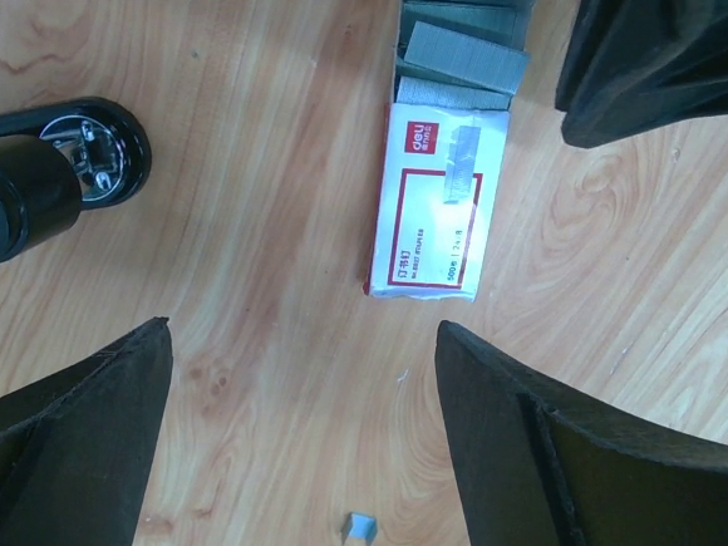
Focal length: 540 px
> quick q: pixel 501,153 farther from cam than pixel 614,298?
No
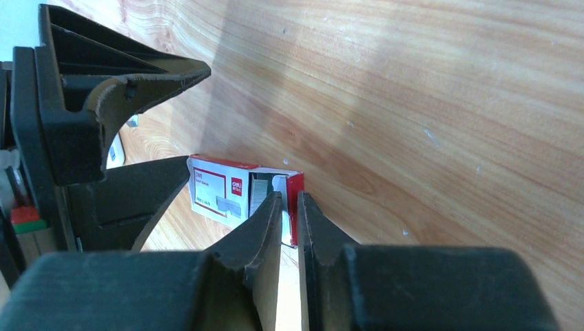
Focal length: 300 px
> quick q: pixel 198,129 farther from cam than pixel 56,148?
Yes
